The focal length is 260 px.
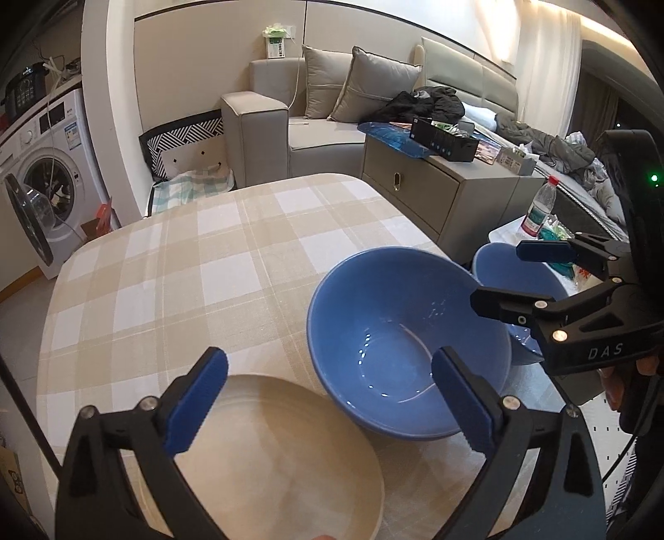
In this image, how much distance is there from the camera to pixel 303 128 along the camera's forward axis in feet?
3.544

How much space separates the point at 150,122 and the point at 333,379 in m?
1.695

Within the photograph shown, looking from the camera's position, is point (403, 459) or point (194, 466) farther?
point (403, 459)

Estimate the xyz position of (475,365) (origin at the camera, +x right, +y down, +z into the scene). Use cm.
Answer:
(12.6, 7.8, 18.5)

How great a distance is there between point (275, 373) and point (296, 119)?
4.462 feet

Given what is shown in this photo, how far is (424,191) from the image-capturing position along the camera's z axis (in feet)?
2.129

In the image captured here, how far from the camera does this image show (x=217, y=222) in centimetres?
39.7

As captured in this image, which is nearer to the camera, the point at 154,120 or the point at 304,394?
the point at 304,394

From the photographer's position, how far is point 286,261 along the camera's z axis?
0.346m

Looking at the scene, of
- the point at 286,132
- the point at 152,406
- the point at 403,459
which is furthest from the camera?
the point at 286,132

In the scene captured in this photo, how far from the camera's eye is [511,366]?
0.248 m

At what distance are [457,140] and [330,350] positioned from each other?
62.8cm

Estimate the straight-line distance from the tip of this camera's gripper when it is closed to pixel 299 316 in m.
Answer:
0.162

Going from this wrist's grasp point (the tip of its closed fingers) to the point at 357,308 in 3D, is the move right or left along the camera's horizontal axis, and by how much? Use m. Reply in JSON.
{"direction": "right", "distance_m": 0.025}

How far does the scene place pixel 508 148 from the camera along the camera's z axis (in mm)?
639

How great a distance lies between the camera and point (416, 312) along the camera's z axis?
24.5cm

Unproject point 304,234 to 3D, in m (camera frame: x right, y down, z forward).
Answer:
(-0.039, -0.064, 0.387)

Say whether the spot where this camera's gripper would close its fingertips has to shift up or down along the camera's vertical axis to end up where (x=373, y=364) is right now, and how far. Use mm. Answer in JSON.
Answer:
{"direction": "down", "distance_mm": 46}

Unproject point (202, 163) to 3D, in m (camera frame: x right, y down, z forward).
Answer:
(-0.824, -0.729, 1.385)

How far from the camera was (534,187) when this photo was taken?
737 mm

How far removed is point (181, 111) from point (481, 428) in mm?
1728

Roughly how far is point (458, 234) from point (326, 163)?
0.622 m

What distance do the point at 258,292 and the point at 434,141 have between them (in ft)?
2.029

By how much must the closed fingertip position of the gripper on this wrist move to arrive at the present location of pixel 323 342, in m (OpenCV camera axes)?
(-0.005, 0.014, 0.055)

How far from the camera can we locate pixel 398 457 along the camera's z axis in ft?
0.608

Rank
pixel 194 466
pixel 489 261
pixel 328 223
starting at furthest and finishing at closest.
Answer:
pixel 328 223 → pixel 489 261 → pixel 194 466

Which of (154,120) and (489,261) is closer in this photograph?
(489,261)
